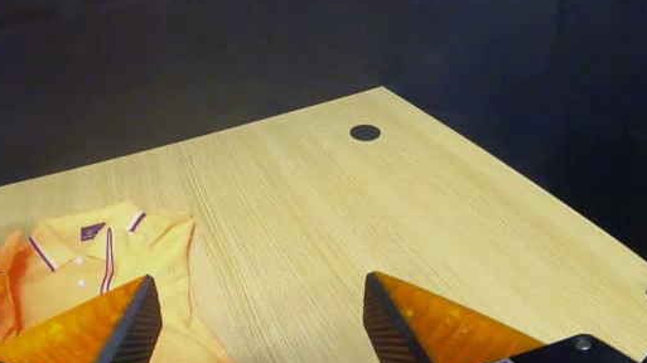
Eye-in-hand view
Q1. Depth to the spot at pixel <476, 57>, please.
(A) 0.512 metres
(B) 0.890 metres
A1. (B) 0.890 metres

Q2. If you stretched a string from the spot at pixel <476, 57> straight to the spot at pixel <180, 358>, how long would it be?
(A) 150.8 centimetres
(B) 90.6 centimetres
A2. (B) 90.6 centimetres

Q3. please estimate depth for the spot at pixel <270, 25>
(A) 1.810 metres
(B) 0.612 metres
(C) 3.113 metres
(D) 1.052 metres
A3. (B) 0.612 metres

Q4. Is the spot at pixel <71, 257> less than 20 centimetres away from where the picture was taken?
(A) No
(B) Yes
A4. (A) No

